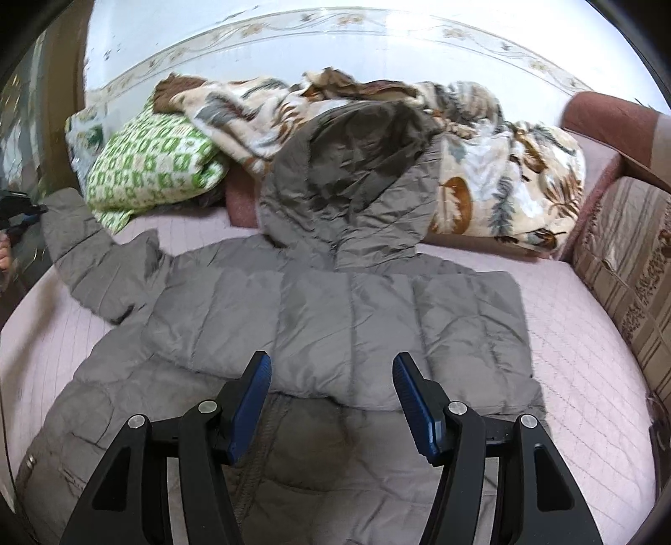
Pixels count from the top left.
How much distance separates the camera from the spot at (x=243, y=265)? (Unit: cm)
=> 34.1
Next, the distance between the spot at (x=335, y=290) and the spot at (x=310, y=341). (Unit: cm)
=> 7.2
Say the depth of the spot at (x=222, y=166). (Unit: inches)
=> 18.0
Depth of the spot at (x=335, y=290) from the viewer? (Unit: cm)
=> 27.5
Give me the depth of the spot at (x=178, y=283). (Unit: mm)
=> 246
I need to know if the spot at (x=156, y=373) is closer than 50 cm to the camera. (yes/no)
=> yes
